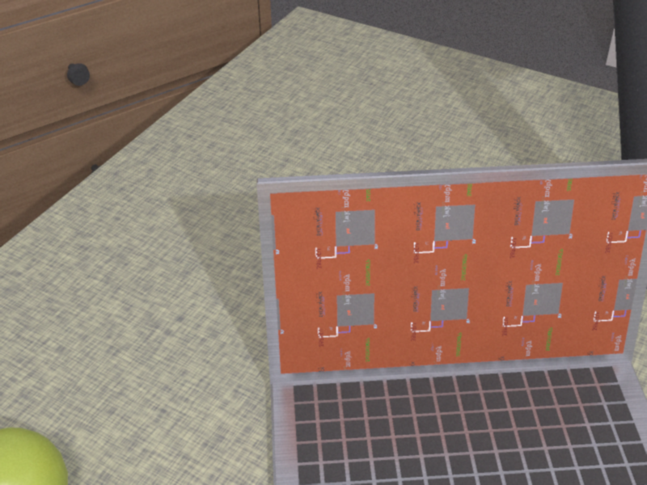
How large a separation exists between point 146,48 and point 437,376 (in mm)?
654

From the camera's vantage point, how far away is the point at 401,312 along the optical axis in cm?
70.8

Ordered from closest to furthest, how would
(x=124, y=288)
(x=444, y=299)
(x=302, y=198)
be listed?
(x=302, y=198), (x=444, y=299), (x=124, y=288)

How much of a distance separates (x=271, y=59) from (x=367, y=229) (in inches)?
20.58

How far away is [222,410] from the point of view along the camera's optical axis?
73.1 cm

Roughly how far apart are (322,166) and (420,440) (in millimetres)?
369

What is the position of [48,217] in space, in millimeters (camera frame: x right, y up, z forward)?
(-278, 26, 911)

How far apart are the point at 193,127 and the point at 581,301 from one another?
50.1 cm

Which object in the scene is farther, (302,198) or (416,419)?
(416,419)

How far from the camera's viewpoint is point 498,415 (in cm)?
70.9

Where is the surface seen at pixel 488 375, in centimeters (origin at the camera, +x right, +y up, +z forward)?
(13.5, -10.9, 73.9)

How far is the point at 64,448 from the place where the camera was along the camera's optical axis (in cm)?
70.5

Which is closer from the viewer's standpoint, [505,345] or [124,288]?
[505,345]

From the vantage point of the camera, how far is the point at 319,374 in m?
0.736

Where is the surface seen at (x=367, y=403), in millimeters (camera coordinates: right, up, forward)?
(35, -128, 719)

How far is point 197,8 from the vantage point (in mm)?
1187

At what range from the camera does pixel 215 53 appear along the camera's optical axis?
4.084 ft

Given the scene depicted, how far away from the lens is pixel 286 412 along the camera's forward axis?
71.4 cm

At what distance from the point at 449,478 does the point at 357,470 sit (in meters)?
0.068

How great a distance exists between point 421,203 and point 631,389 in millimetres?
240

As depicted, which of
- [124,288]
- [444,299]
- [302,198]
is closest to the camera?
[302,198]

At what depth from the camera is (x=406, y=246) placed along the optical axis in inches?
26.66
